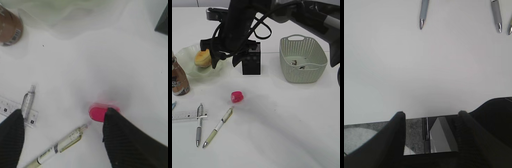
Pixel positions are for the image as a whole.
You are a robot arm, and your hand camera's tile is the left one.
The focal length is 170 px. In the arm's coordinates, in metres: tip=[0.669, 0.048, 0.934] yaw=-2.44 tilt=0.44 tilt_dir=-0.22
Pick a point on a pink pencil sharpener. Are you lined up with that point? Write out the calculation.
Pink pencil sharpener: pixel (98, 113)
Going straight down, the gripper lands at: (87, 85)
Error right in the picture ≈ 0.019 m
Error up in the picture ≈ -0.030 m
Picture right, in the arm's axes = (cos(yaw), sin(yaw)) = (cos(-2.44), sin(-2.44)) = (-0.764, -0.645)
Picture up, in the arm's axes = (-sin(yaw), cos(yaw)) = (0.645, -0.764)
Move = error right · picture right + error up · picture up = 0.019 · (-0.764, -0.645) + (-0.030) · (0.645, -0.764) = (-0.034, 0.011) m
Goal = tip + move = (0.669, 0.048) + (-0.034, 0.011) = (0.635, 0.059) m
Length of the move = √((-0.034)² + 0.011²) = 0.036 m
Lined up (within 0.02 m)? 0.036 ≥ 0.02, so no
